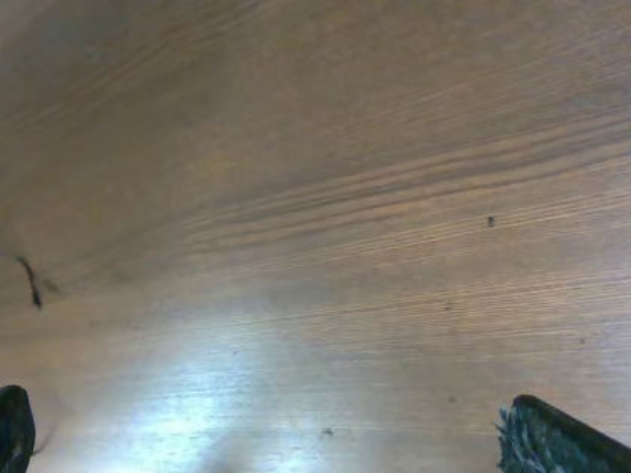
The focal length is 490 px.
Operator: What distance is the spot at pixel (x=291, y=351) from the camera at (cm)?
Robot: 43 centimetres.
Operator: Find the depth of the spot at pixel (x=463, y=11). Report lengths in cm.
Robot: 31 centimetres.
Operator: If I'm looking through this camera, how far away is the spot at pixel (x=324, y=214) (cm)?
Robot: 38 centimetres.
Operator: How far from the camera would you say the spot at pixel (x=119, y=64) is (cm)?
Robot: 43 centimetres.
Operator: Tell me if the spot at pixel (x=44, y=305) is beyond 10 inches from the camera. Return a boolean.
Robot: True
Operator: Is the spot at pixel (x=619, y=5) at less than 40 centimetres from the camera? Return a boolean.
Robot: True
